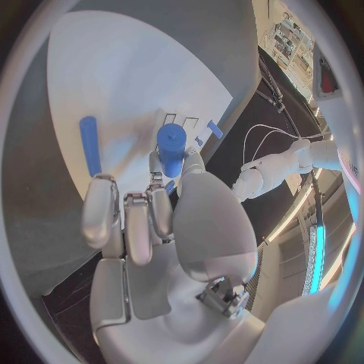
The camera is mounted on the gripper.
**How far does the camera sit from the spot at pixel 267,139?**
~0.528 m

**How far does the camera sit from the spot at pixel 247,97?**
~0.387 m

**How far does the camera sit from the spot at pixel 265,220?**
~0.822 m

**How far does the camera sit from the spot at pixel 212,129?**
~0.232 m

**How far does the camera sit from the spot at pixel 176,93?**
~0.112 m

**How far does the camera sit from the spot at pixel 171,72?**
~0.085 m

